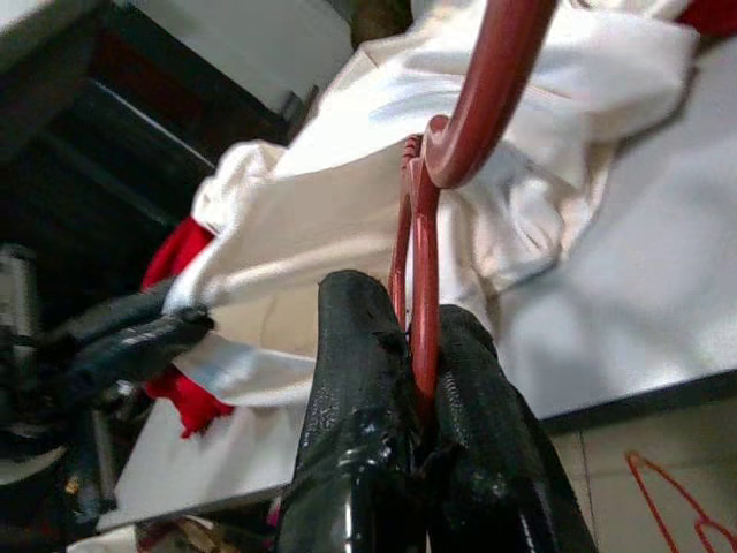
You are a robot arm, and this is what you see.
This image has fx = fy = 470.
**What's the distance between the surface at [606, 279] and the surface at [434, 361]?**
Approximately 15.4 centimeters

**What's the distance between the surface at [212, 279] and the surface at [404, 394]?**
Approximately 14.0 centimeters

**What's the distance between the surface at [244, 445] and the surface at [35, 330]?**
Approximately 25.2 centimeters

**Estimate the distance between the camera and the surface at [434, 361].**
Approximately 6.9 centimeters

